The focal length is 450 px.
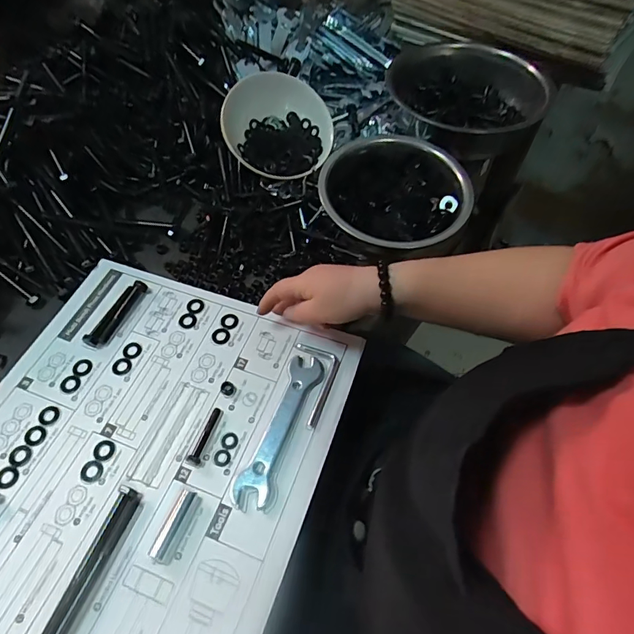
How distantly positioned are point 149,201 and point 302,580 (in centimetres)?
49.5

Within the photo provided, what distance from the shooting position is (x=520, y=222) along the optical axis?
1.236m

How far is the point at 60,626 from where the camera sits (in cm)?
34.1

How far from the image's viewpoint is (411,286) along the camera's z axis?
402 mm

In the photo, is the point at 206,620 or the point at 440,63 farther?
the point at 440,63

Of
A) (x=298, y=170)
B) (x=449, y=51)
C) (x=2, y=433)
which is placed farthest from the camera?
(x=449, y=51)

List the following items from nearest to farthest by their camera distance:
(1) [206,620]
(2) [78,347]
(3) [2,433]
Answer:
(1) [206,620]
(3) [2,433]
(2) [78,347]

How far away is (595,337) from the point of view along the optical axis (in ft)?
0.836

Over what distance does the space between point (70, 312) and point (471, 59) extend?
2.186ft

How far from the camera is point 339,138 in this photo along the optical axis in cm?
64.4

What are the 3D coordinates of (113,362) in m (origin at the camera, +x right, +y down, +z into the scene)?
(-0.213, 0.048, 0.467)

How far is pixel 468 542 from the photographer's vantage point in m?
0.228

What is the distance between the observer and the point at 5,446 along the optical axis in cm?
42.1

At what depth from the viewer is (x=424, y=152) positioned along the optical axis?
57.2cm

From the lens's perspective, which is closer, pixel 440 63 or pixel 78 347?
pixel 78 347

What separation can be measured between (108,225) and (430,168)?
413 millimetres

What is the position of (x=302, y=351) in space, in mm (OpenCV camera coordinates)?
(-15, 36, 469)

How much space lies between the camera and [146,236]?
575mm

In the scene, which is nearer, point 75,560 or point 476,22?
point 75,560

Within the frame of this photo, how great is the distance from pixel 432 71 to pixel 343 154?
27.0 centimetres

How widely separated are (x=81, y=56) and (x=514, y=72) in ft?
2.011

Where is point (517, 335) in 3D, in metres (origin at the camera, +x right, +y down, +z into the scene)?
(0.182, 0.017, 0.409)

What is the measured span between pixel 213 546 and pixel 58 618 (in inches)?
4.84
